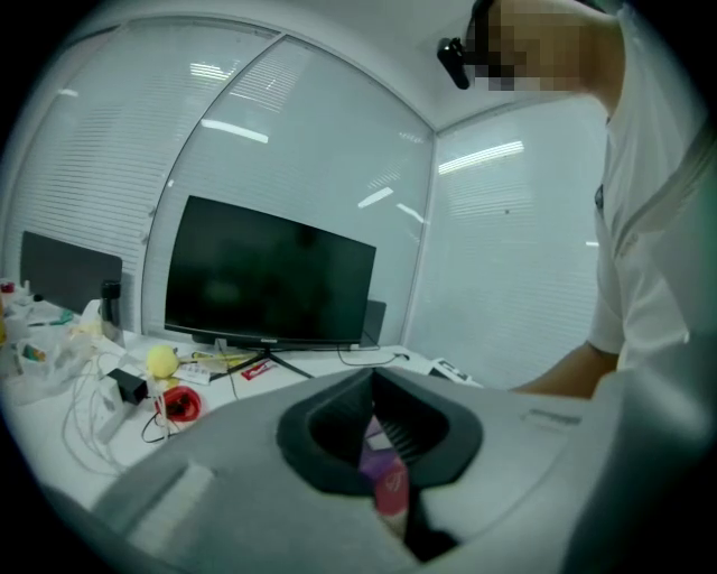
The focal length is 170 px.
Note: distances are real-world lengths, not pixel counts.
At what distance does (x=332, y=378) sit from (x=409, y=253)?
100.5 centimetres

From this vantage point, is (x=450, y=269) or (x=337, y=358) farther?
(x=450, y=269)

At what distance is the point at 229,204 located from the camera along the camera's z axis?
1.260 ft

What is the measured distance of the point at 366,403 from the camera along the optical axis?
0.307 ft

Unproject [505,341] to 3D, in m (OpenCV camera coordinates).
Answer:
(0.634, 0.251, 0.615)

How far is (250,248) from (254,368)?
38.1cm

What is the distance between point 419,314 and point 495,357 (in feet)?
1.617

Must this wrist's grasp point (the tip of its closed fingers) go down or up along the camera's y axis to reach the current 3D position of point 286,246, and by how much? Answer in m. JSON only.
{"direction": "up", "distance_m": 0.175}

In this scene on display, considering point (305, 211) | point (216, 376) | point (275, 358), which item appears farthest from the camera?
point (305, 211)

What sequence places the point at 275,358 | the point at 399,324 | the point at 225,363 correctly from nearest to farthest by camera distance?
the point at 225,363
the point at 275,358
the point at 399,324

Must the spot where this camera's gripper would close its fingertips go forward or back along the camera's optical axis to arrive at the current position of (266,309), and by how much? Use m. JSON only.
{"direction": "forward", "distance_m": 0.354}

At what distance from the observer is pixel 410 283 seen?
3.456 ft

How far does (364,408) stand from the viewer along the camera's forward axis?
9.0 centimetres

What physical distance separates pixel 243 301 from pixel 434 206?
116.9 cm

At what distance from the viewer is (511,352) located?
58.4 cm

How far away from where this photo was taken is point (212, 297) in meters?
0.379

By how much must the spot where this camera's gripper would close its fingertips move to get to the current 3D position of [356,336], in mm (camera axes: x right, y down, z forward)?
(-41, 144, 528)

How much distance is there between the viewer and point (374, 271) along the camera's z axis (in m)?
0.892

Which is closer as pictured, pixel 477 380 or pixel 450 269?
pixel 477 380

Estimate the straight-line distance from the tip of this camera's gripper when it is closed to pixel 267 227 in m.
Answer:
0.506

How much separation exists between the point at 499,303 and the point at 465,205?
1.911 ft

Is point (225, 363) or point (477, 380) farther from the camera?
point (477, 380)

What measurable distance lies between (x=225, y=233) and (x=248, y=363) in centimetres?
41.2

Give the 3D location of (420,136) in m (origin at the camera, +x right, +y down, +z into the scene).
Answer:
(0.404, -1.099, 0.967)

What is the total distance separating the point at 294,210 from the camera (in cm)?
62.8

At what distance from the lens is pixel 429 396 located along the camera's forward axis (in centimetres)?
6.5

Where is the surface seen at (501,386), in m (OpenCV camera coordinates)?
(0.620, 0.459, 0.581)
